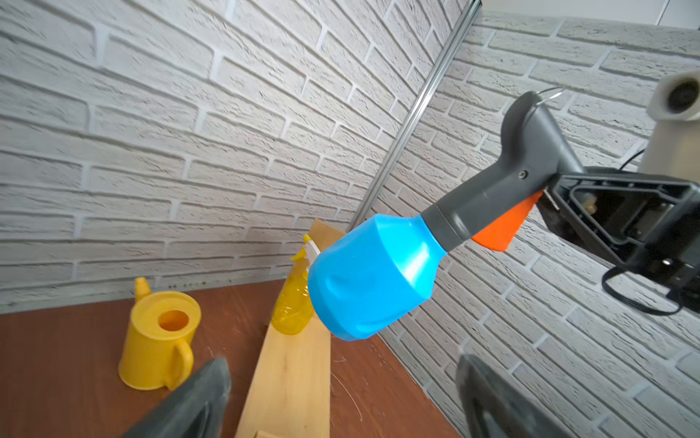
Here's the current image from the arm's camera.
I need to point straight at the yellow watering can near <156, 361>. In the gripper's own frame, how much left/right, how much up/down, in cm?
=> It's 29.3 cm left and 26.1 cm down in the gripper's frame.
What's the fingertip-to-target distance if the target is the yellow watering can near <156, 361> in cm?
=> About 43.7 cm straight-line.
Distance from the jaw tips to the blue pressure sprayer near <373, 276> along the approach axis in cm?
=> Looks like 10.5 cm.
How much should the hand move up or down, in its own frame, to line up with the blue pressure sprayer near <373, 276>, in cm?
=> It's 4.2 cm down in the gripper's frame.
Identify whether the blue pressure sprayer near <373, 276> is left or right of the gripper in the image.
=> Right for the blue pressure sprayer near <373, 276>.
